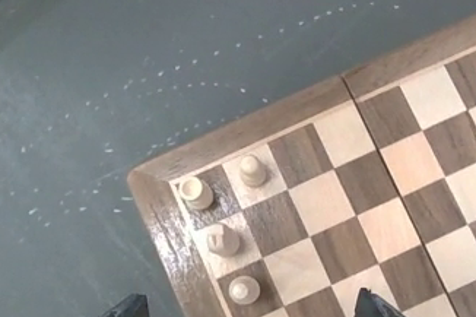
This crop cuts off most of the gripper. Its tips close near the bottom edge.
On which side, left or right, of the fingers is the board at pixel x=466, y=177? Right.
Along the direction of approach, how far does the board lie ahead of the tips? 159 mm.
